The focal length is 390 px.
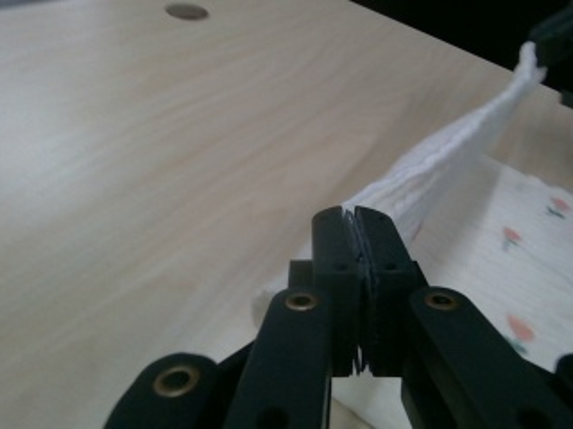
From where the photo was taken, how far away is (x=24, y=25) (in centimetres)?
38.4

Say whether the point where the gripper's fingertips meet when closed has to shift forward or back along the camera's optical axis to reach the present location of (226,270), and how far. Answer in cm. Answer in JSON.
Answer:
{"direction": "forward", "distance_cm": 11.6}

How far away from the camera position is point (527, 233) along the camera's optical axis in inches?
11.45

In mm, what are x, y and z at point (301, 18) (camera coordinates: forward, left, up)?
(509, -21, 258)

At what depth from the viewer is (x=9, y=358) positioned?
18.2cm

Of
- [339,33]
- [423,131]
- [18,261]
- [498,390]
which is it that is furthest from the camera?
[339,33]

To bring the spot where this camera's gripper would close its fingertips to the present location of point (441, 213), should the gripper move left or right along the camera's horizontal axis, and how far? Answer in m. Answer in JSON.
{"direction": "right", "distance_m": 0.102}

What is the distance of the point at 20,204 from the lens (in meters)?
0.240

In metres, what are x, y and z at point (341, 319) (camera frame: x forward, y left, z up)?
(0.075, -0.011, -0.020)

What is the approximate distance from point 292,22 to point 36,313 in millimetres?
441

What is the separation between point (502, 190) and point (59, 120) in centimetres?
35.8

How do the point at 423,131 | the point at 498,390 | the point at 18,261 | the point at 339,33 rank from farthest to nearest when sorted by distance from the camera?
the point at 339,33, the point at 423,131, the point at 18,261, the point at 498,390

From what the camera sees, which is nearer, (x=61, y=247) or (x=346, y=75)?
(x=61, y=247)

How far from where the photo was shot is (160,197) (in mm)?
259

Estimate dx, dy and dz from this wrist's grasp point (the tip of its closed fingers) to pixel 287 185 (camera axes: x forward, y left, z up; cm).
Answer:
(17.3, 1.6, 2.9)

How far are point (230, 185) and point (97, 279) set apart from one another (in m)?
0.104

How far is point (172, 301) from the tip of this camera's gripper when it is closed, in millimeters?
131

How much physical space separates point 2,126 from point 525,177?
42.3cm

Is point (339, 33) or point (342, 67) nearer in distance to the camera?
point (342, 67)

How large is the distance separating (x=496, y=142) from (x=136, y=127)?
13.13 inches

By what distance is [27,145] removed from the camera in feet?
0.900

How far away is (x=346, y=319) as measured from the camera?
0.244 feet

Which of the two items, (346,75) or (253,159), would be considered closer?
(253,159)

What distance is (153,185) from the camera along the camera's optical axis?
26.6 cm

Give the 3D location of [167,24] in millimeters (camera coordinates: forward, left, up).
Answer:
(436, 130, 210)

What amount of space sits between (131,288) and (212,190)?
0.086 meters

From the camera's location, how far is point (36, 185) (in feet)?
0.827
